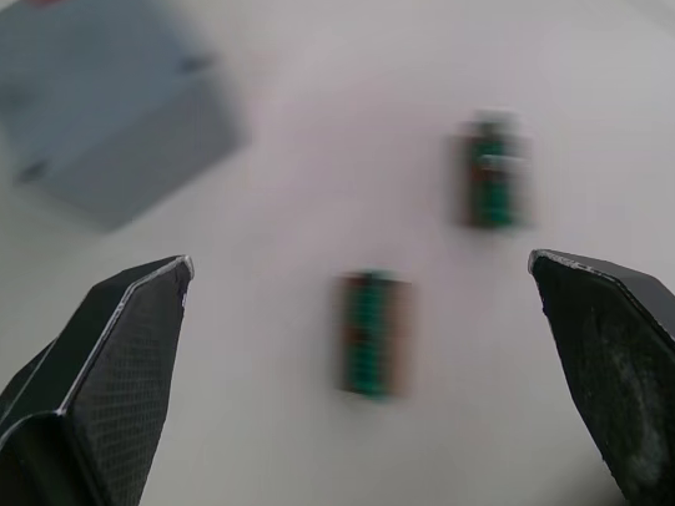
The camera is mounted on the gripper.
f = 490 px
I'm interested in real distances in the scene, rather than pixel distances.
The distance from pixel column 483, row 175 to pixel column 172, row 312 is 14.2 centimetres.
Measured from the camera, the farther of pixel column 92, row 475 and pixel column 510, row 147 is pixel column 510, row 147.
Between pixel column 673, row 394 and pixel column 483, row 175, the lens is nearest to pixel column 673, row 394.
